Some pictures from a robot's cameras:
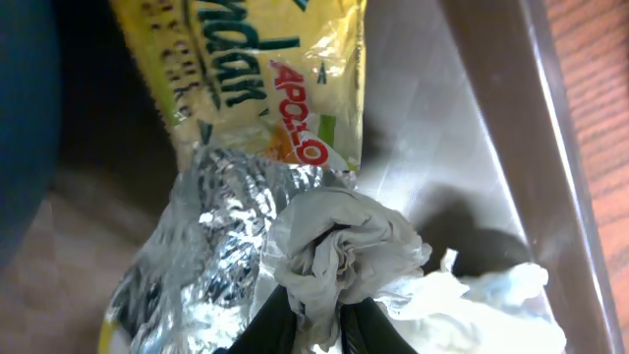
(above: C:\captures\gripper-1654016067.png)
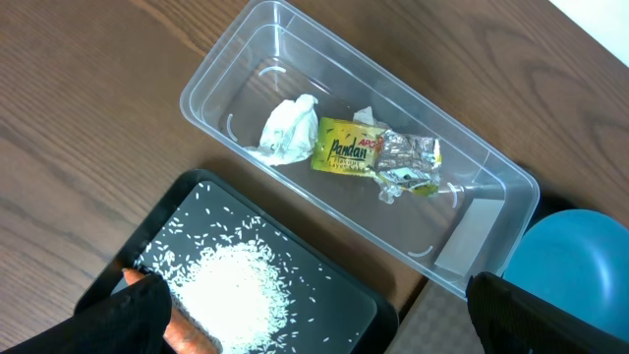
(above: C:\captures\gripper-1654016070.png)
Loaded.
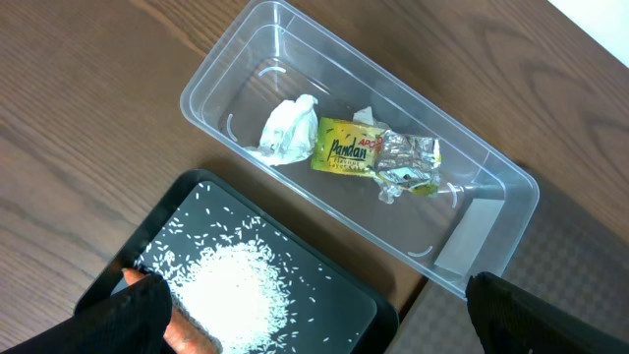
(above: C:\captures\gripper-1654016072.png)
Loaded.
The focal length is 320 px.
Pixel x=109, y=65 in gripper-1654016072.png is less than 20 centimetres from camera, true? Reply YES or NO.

NO

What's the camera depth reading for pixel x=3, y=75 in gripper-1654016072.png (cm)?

approx. 32.7 centimetres

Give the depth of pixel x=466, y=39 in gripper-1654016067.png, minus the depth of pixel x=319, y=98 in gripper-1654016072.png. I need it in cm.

-28.7 centimetres

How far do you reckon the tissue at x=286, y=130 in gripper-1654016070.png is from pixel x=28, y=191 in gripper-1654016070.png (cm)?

approx. 27.1 centimetres

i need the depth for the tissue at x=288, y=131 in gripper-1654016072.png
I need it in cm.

approx. 32.5 centimetres

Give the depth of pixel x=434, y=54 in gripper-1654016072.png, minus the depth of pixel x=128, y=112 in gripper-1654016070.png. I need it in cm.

6.1 centimetres

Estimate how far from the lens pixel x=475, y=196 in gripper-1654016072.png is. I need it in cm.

approx. 37.3 centimetres

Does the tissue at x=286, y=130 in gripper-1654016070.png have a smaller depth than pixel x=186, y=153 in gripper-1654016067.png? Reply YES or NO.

NO

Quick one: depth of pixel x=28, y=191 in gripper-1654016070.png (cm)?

approx. 32.3 centimetres

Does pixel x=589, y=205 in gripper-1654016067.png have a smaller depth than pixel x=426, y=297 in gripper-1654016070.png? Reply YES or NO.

YES

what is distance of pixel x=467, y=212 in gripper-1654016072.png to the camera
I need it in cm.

approx. 37.5 centimetres

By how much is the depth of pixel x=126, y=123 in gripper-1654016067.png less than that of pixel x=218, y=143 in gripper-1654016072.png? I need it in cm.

26.2 centimetres

